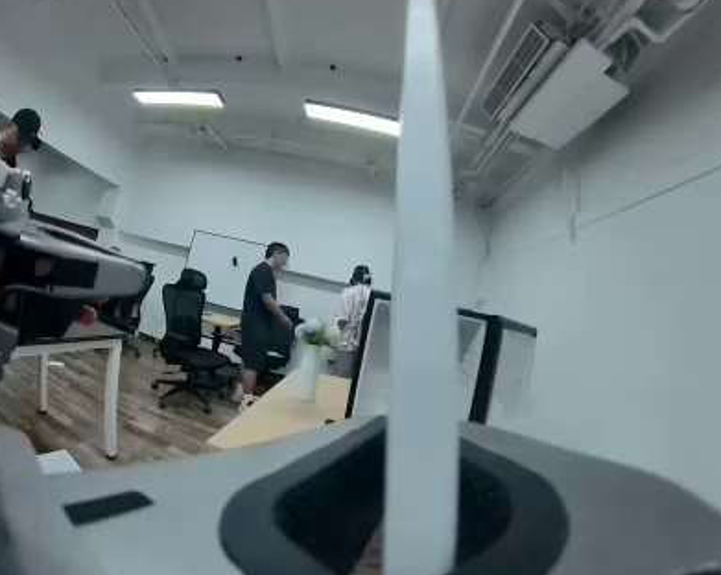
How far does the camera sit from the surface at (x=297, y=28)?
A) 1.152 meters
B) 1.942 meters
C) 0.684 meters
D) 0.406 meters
B) 1.942 meters
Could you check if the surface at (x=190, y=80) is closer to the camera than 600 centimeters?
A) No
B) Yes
B) Yes
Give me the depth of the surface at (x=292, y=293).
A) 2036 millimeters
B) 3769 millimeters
B) 3769 millimeters
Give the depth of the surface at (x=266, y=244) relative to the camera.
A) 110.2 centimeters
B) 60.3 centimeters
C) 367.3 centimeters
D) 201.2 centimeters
C) 367.3 centimeters
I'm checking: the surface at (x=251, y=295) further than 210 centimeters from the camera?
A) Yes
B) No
A) Yes
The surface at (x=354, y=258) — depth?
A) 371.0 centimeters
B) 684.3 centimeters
A) 371.0 centimeters
